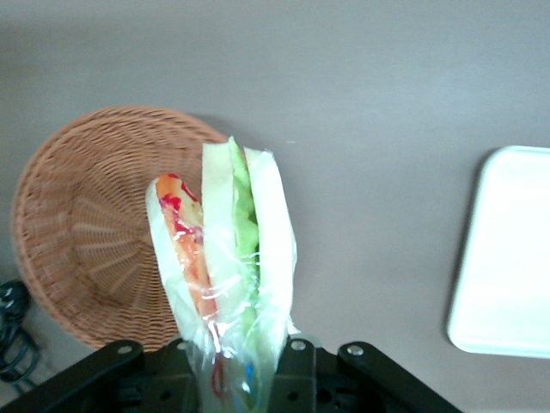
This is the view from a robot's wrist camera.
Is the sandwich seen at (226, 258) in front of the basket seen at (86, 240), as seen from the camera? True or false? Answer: True.
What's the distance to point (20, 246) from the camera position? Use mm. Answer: 362 mm.
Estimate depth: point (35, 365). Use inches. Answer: 17.7 in.
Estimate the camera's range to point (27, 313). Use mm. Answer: 441 mm.
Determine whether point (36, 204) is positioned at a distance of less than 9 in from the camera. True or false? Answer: False.
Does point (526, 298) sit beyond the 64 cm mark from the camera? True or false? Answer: False.
